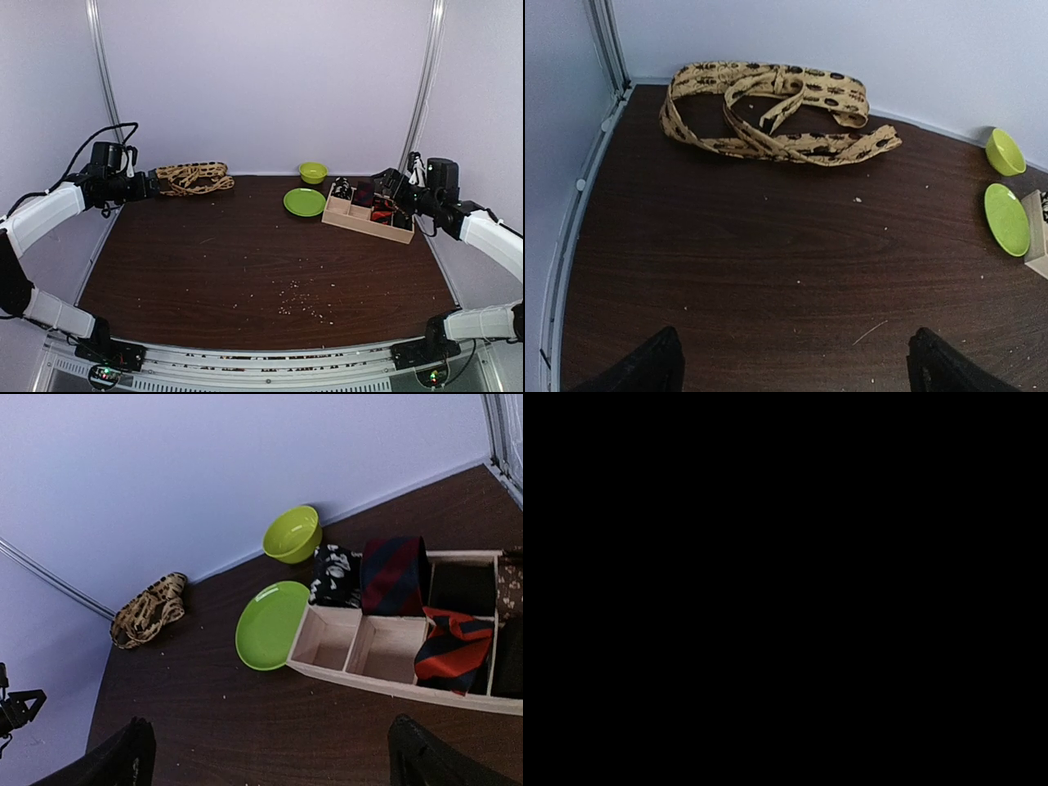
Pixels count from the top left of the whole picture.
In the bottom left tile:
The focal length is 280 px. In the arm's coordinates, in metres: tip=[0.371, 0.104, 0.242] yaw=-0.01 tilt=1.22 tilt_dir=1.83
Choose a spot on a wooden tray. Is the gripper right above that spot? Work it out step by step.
Wooden tray: at (384, 681)
Spot straight below the gripper: (398, 755)
Error right in the image ~ 0.010 m (as if seen from straight overhead; perspective puts the point's pixel left of the landing spot)
Error up in the image ~ 0.070 m
Image right, in the arm's axes = (cos(yaw), sin(yaw)) = (cos(-0.01), sin(-0.01)) = (1.000, -0.010)
Image up, in the arm's axes = (-sin(yaw), cos(yaw)) = (0.010, 1.000)
Move = error right * image right + error up * image up = 0.010 * (1.000, -0.010) + 0.070 * (0.010, 1.000) = (0.011, 0.070) m
New position = tip + move = (0.371, 0.104) + (0.011, 0.070) = (0.382, 0.174) m
Distance to move = sqrt(0.011**2 + 0.070**2) = 0.071 m
Lined up (within 0.02 m)? 0.071 >= 0.02, so no
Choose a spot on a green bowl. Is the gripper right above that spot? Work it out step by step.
Green bowl: at (291, 533)
Spot straight below the gripper: (398, 755)
Error right in the image ~ -0.084 m
Error up in the image ~ 0.388 m
Image right, in the arm's axes = (cos(yaw), sin(yaw)) = (cos(-0.01), sin(-0.01)) = (1.000, -0.010)
Image up, in the arm's axes = (-sin(yaw), cos(yaw)) = (0.010, 1.000)
Move = error right * image right + error up * image up = -0.084 * (1.000, -0.010) + 0.388 * (0.010, 1.000) = (-0.080, 0.389) m
New position = tip + move = (0.371, 0.104) + (-0.080, 0.389) = (0.291, 0.493) m
Distance to move = sqrt((-0.080)**2 + 0.389**2) = 0.397 m
Lined up (within 0.02 m)? 0.397 >= 0.02, so no
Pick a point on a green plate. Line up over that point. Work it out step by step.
Green plate: at (268, 625)
Spot straight below the gripper: (398, 755)
Error right in the image ~ -0.156 m
Error up in the image ~ 0.228 m
Image right, in the arm's axes = (cos(yaw), sin(yaw)) = (cos(-0.01), sin(-0.01)) = (1.000, -0.010)
Image up, in the arm's axes = (-sin(yaw), cos(yaw)) = (0.010, 1.000)
Move = error right * image right + error up * image up = -0.156 * (1.000, -0.010) + 0.228 * (0.010, 1.000) = (-0.154, 0.230) m
New position = tip + move = (0.371, 0.104) + (-0.154, 0.230) = (0.217, 0.334) m
Distance to move = sqrt((-0.154)**2 + 0.230**2) = 0.277 m
Lined up before moving (within 0.02 m)? 0.277 >= 0.02, so no
